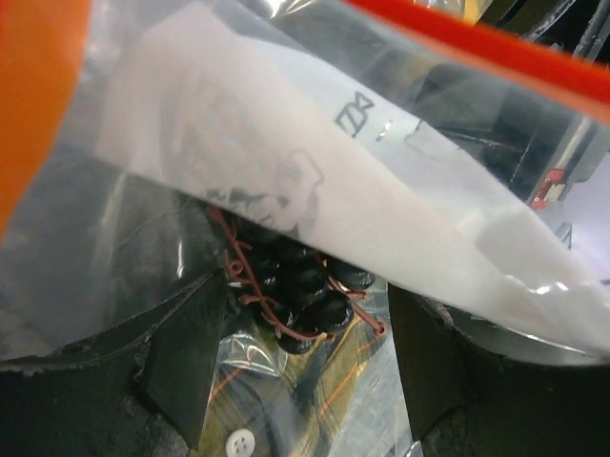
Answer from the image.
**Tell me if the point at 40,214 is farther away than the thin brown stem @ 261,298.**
no

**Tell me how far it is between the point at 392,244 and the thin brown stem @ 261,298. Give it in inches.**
approx. 2.5 inches

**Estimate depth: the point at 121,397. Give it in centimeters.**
approx. 6.6 centimeters

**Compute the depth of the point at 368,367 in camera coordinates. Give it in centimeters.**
approx. 23.5 centimeters

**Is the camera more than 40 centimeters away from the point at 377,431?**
no

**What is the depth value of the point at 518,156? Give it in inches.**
approx. 6.3 inches

